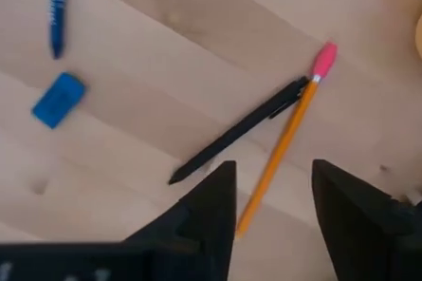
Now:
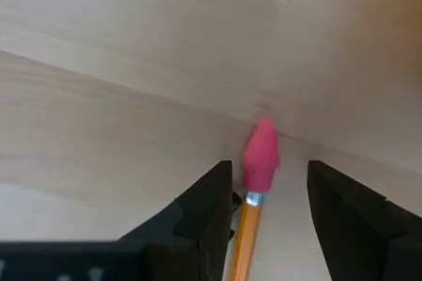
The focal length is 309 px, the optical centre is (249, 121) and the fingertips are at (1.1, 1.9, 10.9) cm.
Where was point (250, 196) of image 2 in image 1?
[315, 76]
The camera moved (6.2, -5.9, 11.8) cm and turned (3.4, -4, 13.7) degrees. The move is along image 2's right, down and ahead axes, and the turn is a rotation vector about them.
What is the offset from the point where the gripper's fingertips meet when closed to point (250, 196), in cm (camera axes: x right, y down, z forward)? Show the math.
Same point in image 1: (315, 76)
Lens distortion: small
Without the rotation = (315, 76) rotated by (-3.4, 4, -13.7) degrees = (327, 77)
Shift in y = 77 - 196 = -119 px
Pixels from centre = 77 - 121 = -44 px
Depth = (focal length × move down - pixels from centre × move ahead) / shift = (309 × (-5.9) - (-44) × 11.8) / (-119) = (-1823.1 - (-519.2)) / (-119) = -1303.9 / (-119) = 11.0 cm
Right of the camera = (x - centre x) × depth / focal length = (250 - 249) × 11.0 / 309 = 0.0 cm
Down from the camera = (y - centre y) × depth / focal length = (196 - 121) × 11.0 / 309 = 2.7 cm
Offset = (right, down, depth) - fingertips = (0.0, 2.7, 11.0) - (1.1, 1.9, 10.9) = (-1.1, 0.8, 0.1) cm
If I closed now, would that point be between the fingertips? yes
